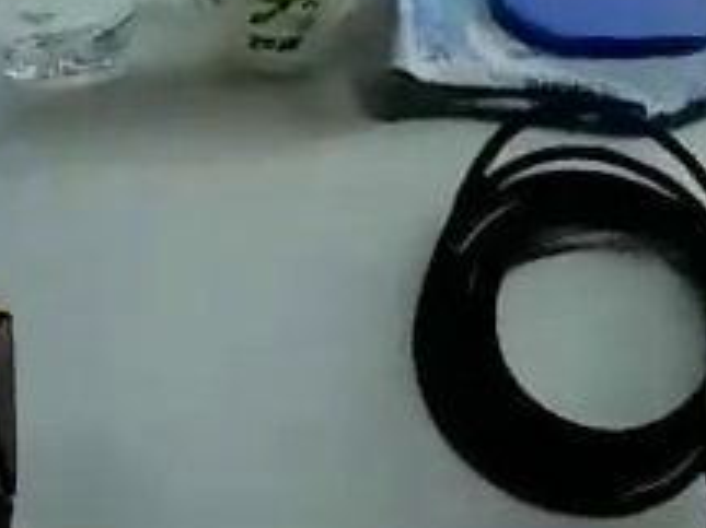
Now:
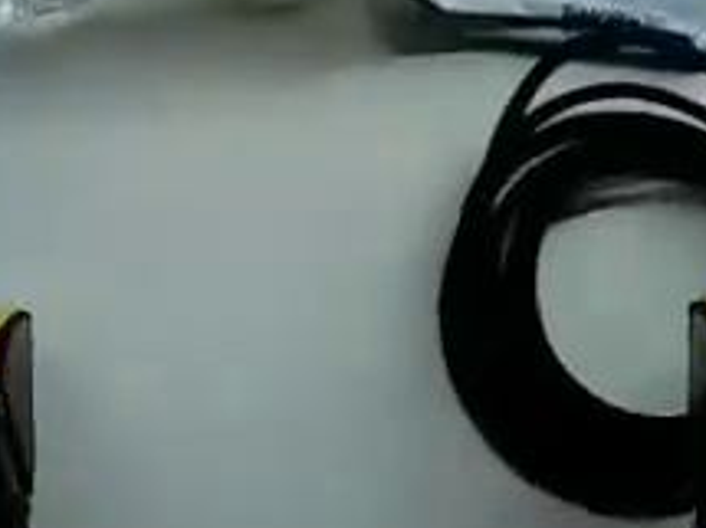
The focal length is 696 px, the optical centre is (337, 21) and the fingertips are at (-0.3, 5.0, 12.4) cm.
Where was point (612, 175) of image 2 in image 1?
[564, 225]
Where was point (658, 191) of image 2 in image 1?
[606, 240]
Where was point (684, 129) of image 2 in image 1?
[631, 186]
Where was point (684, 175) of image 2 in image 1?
[630, 226]
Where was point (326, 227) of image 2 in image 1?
[316, 270]
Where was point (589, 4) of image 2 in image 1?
[550, 76]
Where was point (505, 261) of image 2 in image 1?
[470, 300]
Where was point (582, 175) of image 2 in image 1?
[538, 225]
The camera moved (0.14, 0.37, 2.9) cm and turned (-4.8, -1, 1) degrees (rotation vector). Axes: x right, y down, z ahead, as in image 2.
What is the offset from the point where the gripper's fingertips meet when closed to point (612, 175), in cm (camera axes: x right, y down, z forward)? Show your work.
Same point in image 1: (564, 225)
Lens distortion: large, but it has little effect on this depth
Corrected for the turn = (564, 225) rotated by (4.8, 1, -1) degrees = (576, 160)
Disparity in x = 576 − 612 = -36 px
Pixels from centre = 576 − 337 = 239 px
Depth = (focal length × move right − pixels from centre × move ahead) / disparity = (696 × 0.14 − 239 × 2.9) / (-36) = (97.44 − 693.1) / (-36) = -595.66 / (-36) = 16.5 cm
Right of the camera ≈ 7.1 cm
Down from the camera ≈ 4.0 cm
Offset = (right, down, depth) − fingertips = (7.1, 4.0, 16.5) − (-0.3, 5.0, 12.4) = (7.4, -1.0, 4.1) cm
Would closing now pinch that exact spot? no
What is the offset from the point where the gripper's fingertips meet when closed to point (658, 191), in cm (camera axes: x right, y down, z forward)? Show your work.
Same point in image 1: (606, 240)
Lens distortion: large, but it has little effect on this depth
Corrected for the turn = (606, 240) rotated by (4.8, 1, -1) degrees = (617, 174)
Disparity in x = 617 − 658 = -41 px
Pixels from centre = 617 − 337 = 280 px
Depth = (focal length × move right − pixels from centre × move ahead) / disparity = (696 × 0.14 − 280 × 2.9) / (-41) = (97.44 − 812) / (-41) = -714.56 / (-41) = 17.4 cm
Right of the camera ≈ 8.9 cm
Down from the camera ≈ 4.7 cm
Offset = (right, down, depth) − fingertips = (8.9, 4.7, 17.4) − (-0.3, 5.0, 12.4) = (9.2, -0.3, 5.0) cm
Would closing now pinch that exact spot? no
